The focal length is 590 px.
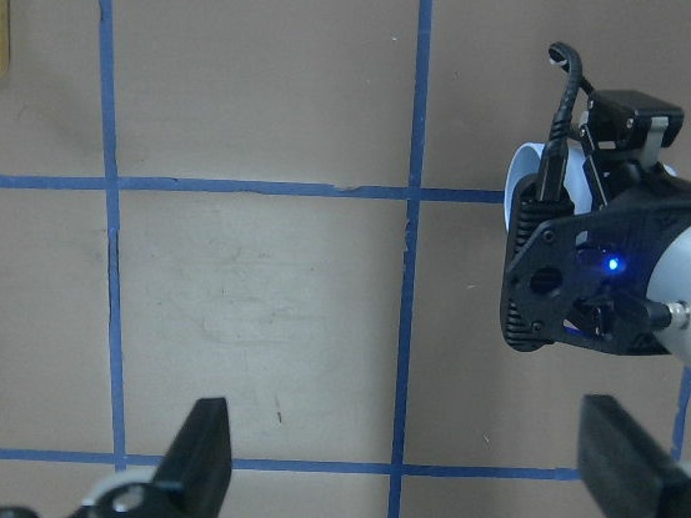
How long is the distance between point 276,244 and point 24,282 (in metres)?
0.209

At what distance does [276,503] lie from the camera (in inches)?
20.13

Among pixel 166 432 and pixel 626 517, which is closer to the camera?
pixel 626 517

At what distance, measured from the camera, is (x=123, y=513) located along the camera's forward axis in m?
0.096

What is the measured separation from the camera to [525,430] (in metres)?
0.492

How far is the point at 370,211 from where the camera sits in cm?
46.4

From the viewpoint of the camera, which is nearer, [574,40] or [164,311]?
[574,40]

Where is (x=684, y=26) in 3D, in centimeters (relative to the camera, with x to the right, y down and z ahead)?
(25.4, -17.4, 43.2)

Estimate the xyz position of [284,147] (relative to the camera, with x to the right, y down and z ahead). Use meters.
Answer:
(-0.047, -0.086, 0.457)

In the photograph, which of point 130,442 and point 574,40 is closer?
point 574,40

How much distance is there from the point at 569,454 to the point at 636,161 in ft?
1.015

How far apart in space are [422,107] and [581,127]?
167 mm

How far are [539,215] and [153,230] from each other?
31.1 cm

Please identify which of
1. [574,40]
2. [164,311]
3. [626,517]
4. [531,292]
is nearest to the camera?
[626,517]

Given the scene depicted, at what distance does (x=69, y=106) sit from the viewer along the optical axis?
457mm

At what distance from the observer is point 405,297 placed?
47.5cm

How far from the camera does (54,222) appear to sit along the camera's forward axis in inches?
18.62

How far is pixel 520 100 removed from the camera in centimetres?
44.5

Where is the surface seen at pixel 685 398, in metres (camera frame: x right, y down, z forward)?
(0.287, 0.118, 0.483)

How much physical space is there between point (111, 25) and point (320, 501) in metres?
0.422

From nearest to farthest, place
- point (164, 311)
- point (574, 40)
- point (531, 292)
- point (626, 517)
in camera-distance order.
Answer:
point (626, 517) < point (531, 292) < point (574, 40) < point (164, 311)

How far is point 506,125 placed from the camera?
0.449 meters
